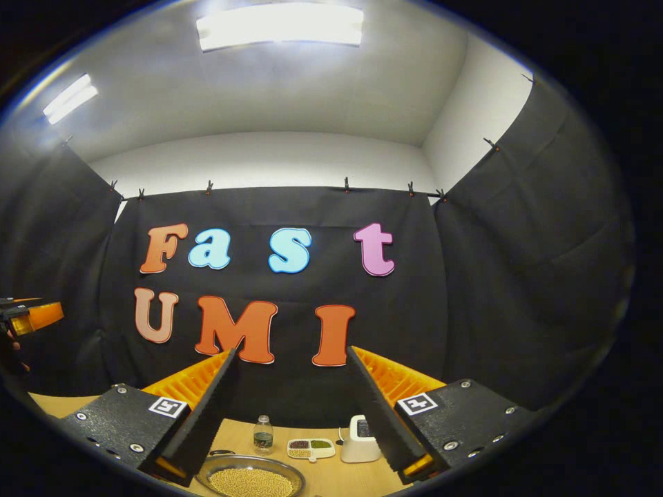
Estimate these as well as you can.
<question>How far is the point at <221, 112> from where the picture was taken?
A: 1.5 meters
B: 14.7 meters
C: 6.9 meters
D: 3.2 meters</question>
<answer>A</answer>
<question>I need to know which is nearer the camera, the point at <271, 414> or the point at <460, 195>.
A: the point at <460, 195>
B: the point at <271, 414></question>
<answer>B</answer>
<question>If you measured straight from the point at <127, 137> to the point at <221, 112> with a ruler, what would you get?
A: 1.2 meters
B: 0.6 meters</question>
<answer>A</answer>
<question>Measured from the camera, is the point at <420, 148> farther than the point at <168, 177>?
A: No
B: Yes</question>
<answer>B</answer>
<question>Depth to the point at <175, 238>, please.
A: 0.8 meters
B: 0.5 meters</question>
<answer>A</answer>
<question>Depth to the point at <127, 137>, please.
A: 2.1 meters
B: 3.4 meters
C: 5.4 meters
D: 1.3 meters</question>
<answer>D</answer>
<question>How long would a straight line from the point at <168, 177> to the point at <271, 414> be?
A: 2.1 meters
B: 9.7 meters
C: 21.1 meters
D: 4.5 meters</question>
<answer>A</answer>
